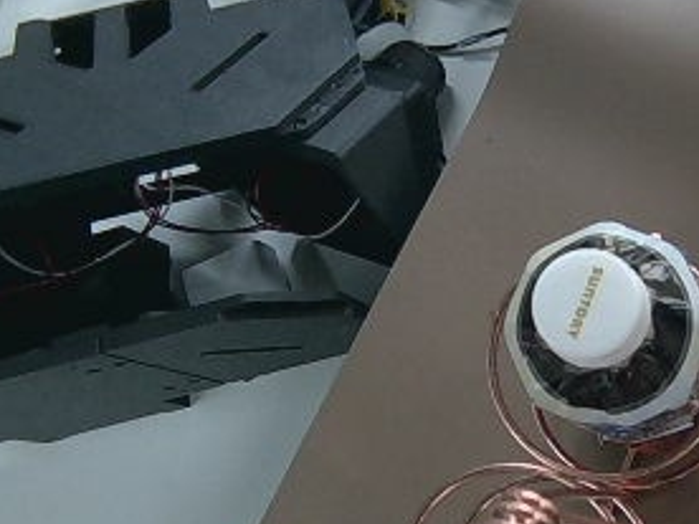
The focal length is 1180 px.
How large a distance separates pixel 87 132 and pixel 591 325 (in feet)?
1.02

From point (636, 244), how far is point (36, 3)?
0.57 meters

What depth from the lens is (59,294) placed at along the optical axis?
0.67m

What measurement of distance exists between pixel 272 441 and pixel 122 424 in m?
0.10

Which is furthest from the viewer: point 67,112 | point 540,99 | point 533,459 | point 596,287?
point 67,112

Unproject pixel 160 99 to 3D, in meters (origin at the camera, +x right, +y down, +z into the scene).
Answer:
(-0.088, -0.076, 0.582)

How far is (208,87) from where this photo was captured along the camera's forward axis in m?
0.58

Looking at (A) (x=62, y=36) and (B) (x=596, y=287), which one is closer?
(B) (x=596, y=287)

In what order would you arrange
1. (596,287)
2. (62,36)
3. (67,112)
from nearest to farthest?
(596,287) → (67,112) → (62,36)

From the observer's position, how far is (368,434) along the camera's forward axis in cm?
54.7

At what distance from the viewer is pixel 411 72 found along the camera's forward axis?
2.140ft

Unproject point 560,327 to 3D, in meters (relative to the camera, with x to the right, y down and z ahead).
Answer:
(0.062, 0.019, 0.343)

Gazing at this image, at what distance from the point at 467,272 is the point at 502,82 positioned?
0.09m

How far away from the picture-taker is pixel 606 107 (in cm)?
53.8

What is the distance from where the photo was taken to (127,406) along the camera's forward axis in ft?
2.20

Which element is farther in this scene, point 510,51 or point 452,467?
point 510,51

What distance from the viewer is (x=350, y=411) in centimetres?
55.2

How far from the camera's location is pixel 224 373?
2.094 ft

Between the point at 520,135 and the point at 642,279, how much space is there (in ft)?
0.72

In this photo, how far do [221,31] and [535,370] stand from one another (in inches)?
12.61

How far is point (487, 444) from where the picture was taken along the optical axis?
52.4cm

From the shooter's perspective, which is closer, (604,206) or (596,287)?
(596,287)

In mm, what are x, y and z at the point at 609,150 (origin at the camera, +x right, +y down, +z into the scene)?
(118, -51, 533)
